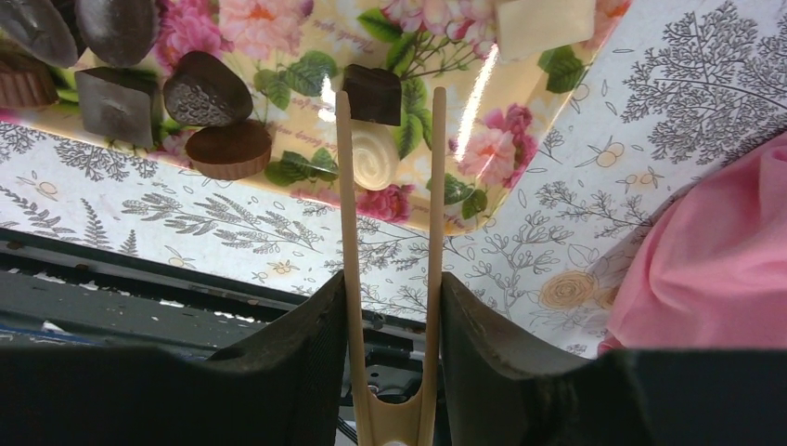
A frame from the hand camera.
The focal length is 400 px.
For someone standing behind the camera and looking the same way, is the round dark chocolate seen at (119, 22) to their left or right? Answer in JSON. Answer: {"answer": "left"}
Which side edge of the image is the round dark chocolate seen at (119, 22) not nearer to than the dark squarish chocolate seen at (372, 84), right or left? Answer in JSON. Answer: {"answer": "right"}
